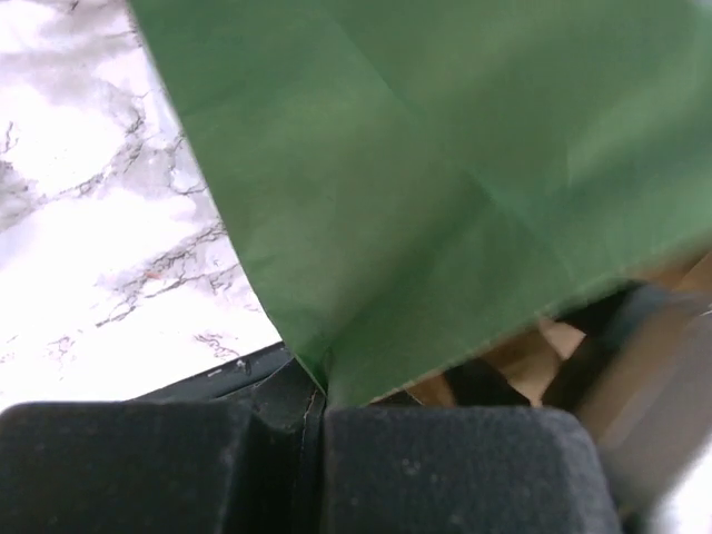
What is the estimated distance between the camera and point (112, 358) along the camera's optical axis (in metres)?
0.340

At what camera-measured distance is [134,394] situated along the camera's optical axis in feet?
1.150

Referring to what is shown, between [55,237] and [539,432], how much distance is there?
0.365 metres

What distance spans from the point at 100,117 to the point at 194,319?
0.552ft

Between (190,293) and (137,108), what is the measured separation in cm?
14.7

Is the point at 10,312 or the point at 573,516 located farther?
the point at 10,312

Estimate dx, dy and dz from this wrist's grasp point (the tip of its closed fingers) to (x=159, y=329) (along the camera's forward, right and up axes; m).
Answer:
(0.204, -0.156, -0.028)

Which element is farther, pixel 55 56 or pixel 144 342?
pixel 144 342

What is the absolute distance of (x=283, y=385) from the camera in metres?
0.087

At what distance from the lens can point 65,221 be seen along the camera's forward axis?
31.3cm

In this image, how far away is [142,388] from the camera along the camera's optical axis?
35.3 cm

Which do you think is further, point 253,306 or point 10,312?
point 253,306

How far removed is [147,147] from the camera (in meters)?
0.331

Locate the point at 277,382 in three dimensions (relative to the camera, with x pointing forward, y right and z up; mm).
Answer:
(90, -17, -23)

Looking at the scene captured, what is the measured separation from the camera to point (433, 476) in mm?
30

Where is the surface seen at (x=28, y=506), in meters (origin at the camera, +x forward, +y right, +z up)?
(0.030, -0.023, -0.016)

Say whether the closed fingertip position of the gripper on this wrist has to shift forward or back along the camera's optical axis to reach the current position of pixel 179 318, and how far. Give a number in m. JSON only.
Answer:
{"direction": "forward", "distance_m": 0.210}

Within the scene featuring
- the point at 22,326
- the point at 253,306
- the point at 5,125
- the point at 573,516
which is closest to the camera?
the point at 573,516

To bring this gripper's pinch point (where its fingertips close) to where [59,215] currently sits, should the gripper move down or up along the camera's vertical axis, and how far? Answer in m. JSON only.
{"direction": "up", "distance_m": 0.060}

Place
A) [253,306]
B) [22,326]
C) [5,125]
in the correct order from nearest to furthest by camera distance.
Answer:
[5,125], [22,326], [253,306]

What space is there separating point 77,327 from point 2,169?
0.394 feet

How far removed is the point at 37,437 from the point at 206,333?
14.02 inches

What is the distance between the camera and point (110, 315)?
1.099 feet

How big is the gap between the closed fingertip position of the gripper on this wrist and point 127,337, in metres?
0.264

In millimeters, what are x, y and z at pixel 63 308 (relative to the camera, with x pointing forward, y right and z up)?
(320, -219, -27)

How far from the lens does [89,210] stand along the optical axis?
0.319 m

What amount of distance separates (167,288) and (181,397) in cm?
9.9
